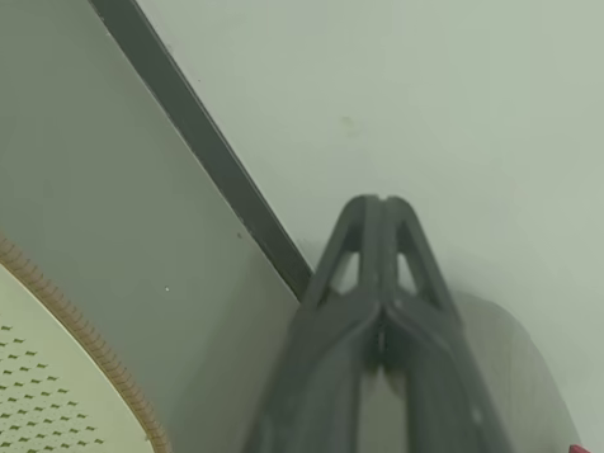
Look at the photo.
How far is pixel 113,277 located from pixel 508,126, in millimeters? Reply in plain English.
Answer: Around 453mm, point to point.
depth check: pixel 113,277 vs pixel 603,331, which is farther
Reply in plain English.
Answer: Pixel 603,331 is the farther one.
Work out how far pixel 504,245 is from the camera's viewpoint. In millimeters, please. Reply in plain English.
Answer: Roughly 754mm from the viewpoint.
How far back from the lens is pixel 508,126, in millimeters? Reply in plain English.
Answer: Estimated at 648mm.
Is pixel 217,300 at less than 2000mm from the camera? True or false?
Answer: true
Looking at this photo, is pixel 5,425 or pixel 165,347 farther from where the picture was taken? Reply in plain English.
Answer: Pixel 165,347 is further.
